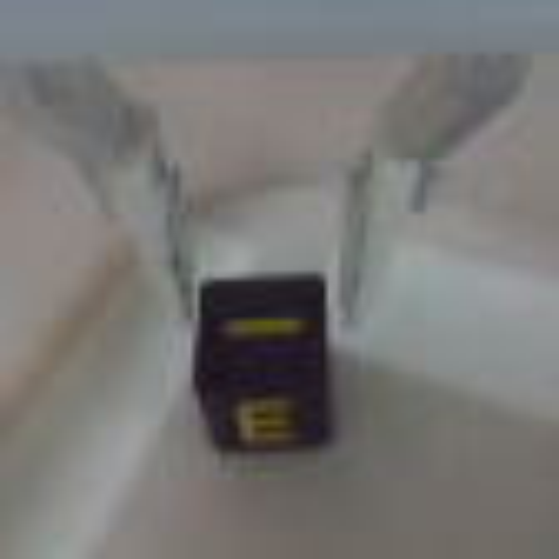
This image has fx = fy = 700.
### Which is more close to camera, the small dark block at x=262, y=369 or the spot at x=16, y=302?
the small dark block at x=262, y=369

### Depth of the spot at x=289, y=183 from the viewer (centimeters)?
25.6 centimeters

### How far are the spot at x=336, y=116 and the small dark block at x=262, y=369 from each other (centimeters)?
10.7 centimeters

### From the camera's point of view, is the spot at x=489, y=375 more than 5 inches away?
yes

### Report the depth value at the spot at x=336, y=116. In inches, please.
9.6 inches

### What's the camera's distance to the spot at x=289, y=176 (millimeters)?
255 millimeters

